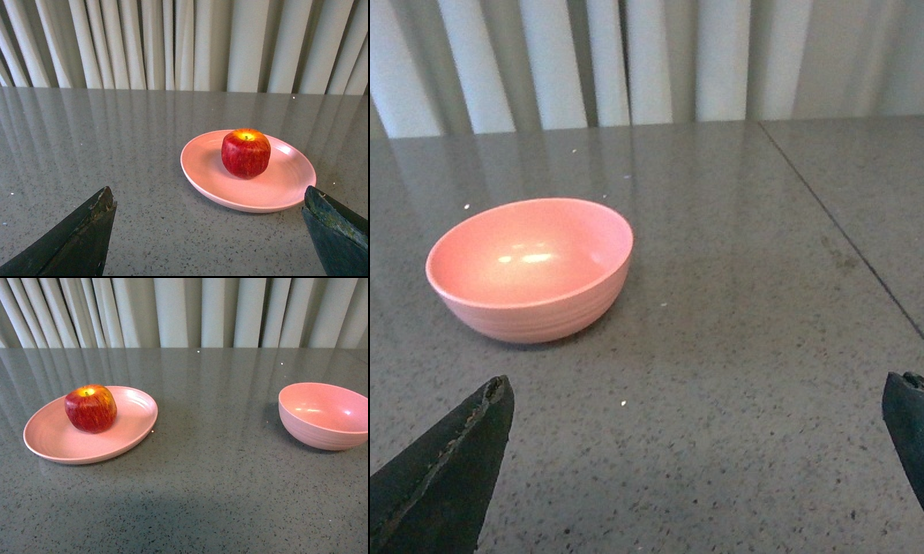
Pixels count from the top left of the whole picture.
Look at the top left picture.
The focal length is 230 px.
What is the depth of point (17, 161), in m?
0.380
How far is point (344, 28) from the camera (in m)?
0.638
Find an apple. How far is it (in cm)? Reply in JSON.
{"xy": [245, 152], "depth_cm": 31.0}
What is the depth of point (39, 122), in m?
0.514
